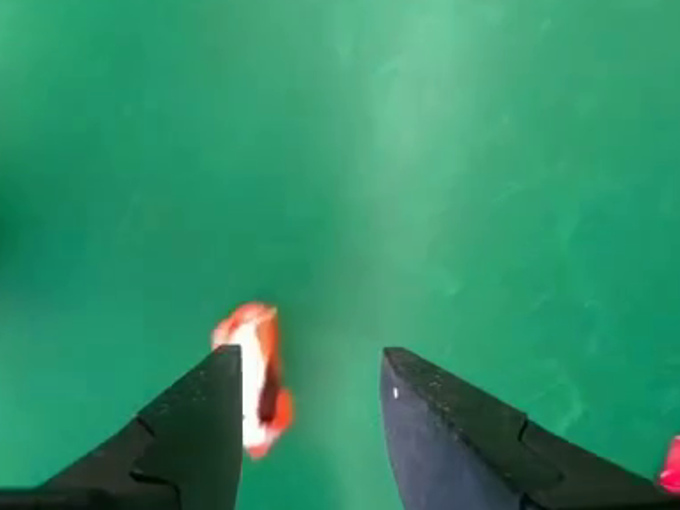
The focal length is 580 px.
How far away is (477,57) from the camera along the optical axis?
288mm

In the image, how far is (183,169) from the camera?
28.5cm

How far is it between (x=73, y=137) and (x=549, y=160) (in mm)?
238

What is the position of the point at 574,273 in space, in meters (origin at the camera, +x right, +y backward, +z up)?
(0.118, -0.312, -0.010)

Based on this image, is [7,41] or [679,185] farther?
[679,185]

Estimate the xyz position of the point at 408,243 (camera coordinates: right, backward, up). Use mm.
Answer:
(33, -302, 6)

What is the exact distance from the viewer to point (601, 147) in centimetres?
30.1

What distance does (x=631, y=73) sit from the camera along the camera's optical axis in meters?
0.29

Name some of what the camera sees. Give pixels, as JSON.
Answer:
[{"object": "orange-red sweet", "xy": [254, 378]}]

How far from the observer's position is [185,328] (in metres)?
0.30

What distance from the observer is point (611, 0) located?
289 millimetres

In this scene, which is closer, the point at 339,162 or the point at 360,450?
the point at 339,162

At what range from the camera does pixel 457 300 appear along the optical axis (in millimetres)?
309

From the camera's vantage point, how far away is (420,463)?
0.09 meters

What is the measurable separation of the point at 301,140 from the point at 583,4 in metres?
0.14

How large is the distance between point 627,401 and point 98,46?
331 mm

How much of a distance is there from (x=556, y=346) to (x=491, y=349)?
3.4cm

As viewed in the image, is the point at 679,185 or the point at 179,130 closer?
the point at 179,130
